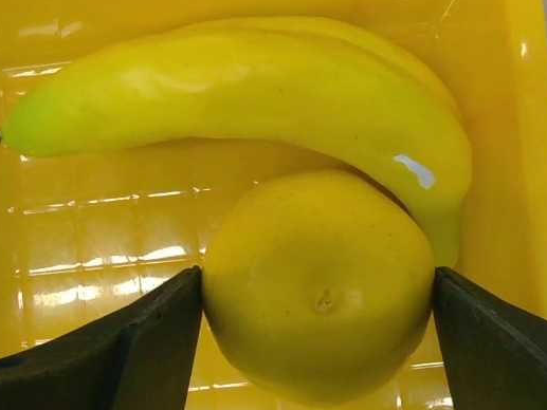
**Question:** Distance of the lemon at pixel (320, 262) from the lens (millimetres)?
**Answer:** 118 millimetres

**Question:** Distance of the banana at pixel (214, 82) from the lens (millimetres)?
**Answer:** 127 millimetres

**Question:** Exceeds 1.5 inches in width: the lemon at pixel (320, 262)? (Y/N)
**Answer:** Y

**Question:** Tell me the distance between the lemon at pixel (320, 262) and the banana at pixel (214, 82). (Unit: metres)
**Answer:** 0.058 metres

